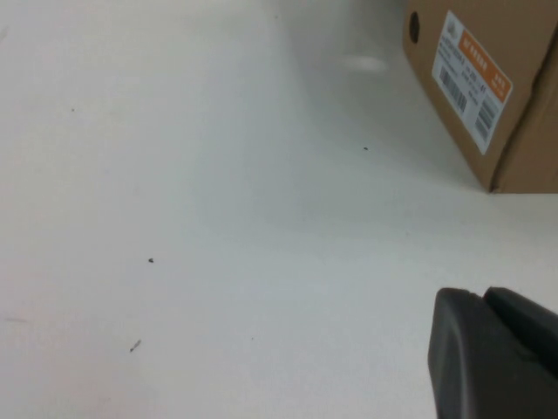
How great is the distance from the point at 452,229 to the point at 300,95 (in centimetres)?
16.7

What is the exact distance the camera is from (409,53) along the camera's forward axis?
45.9 centimetres

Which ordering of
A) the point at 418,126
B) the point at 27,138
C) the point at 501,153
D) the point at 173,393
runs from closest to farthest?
1. the point at 173,393
2. the point at 501,153
3. the point at 27,138
4. the point at 418,126

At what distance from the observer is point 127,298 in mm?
259

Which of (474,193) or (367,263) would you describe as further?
(474,193)

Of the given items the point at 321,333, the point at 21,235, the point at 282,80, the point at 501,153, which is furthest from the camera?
the point at 282,80

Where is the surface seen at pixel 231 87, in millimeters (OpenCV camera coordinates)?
(-34, -105, 414)

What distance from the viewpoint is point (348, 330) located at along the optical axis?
0.836ft

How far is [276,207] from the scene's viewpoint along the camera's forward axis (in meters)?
0.316

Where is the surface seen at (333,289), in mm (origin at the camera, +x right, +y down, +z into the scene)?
(30, 35, 273)

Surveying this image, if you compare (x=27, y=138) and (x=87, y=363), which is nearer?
(x=87, y=363)

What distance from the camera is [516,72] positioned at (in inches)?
11.79

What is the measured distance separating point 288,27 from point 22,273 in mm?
343

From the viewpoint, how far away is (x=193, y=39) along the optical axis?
468 millimetres

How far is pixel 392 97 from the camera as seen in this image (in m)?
0.421

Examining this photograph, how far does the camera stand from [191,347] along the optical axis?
0.793 feet

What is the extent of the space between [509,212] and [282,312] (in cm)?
16.4

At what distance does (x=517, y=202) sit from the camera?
1.099 ft

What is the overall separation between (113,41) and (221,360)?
0.325 m

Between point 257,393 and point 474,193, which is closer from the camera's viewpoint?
point 257,393

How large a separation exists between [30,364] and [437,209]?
0.236 m

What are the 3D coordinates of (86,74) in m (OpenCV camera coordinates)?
(-0.145, -0.113, 0.411)

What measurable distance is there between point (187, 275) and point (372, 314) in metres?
0.096
